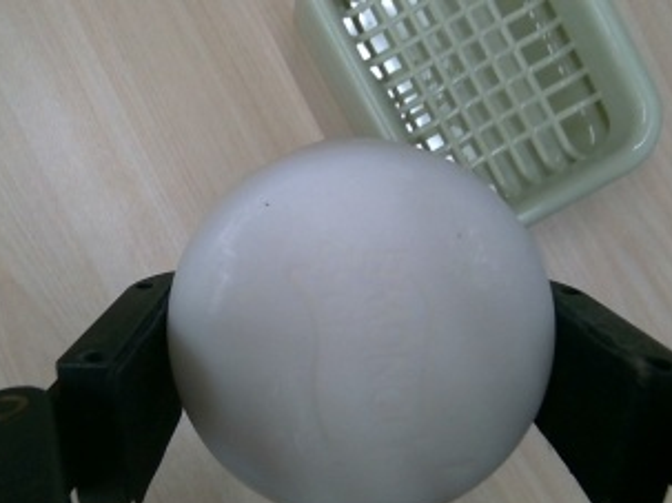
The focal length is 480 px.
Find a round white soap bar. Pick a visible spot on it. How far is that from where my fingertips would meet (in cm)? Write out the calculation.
Where the fingertips would meet: pixel (338, 293), depth ≈ 11.2 cm
Round white soap bar: pixel (362, 315), depth ≈ 7.0 cm
Forward = object depth - fingertip depth = 7.0 - 11.2 = -4.2 cm
Right of the fingertips ≈ 0.0 cm
Down from the fingertips ≈ 0.1 cm
Straight-line distance = √(forward² + right² + down²) = √((-4.2)² + 0.0² + 0.1²) = 4.2 cm
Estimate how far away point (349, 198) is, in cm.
7.1
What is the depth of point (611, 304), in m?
0.190
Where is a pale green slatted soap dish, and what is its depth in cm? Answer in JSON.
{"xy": [500, 83], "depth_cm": 17.4}
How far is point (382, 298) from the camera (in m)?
0.070
